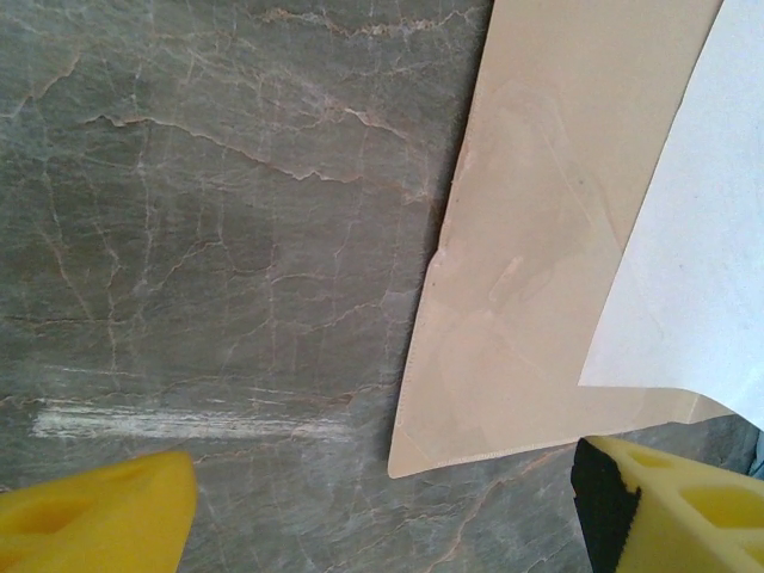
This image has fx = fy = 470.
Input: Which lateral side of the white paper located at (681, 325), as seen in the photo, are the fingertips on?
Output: left
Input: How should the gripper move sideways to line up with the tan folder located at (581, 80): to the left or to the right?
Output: right
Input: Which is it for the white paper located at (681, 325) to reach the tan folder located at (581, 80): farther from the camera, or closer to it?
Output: closer
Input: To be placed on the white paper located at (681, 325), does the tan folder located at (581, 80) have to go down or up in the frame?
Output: down
